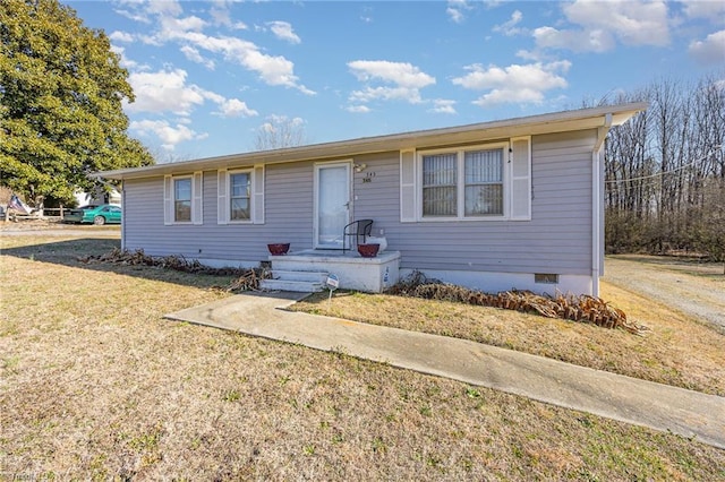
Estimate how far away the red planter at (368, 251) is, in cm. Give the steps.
Edge pixels: (357, 250), (379, 250)
True size ≈ 37.4 cm
Apparent size = 379 − 357 = 22 px
Focal length ≈ 340 px
Distance from the camera = focal length × true size / apparent size = 340 × 37.4 / 22 = 578.0 cm
